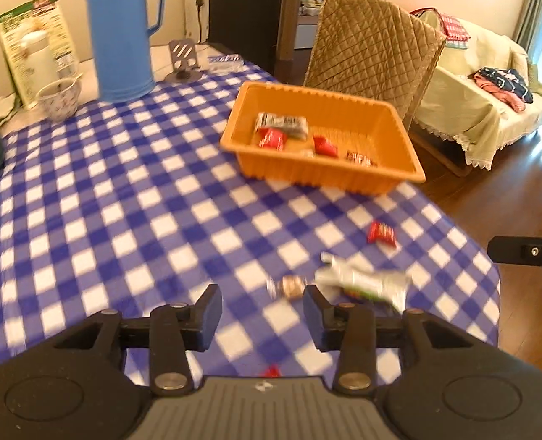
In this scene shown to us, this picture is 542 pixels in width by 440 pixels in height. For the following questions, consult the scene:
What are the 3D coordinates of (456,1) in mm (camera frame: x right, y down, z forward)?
(1543, -1785, 1759)

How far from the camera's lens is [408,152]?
423mm

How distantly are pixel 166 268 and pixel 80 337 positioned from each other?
0.262 meters

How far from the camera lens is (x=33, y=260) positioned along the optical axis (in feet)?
1.010

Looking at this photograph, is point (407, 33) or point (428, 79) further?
point (428, 79)

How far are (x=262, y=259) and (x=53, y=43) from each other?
29.67 inches

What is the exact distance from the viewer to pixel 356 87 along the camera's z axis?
0.924 m

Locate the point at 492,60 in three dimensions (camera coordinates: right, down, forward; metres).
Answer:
(2.090, -1.481, 2.106)

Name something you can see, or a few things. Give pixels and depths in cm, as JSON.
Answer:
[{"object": "blue-and-white checked desk", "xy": [102, 210], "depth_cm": 37.2}, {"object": "small brown candy", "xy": [292, 287], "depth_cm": 31.9}]

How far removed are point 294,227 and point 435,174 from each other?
177.7 cm

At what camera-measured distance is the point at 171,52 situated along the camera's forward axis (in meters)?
0.593

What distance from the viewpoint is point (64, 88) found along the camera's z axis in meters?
0.511

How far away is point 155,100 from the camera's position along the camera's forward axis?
57.7 centimetres

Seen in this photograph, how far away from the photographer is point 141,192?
40.1cm

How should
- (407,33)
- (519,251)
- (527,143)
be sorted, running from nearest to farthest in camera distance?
(519,251)
(407,33)
(527,143)

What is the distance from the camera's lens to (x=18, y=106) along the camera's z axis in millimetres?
547

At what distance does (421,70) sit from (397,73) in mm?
79

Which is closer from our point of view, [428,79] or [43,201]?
[43,201]
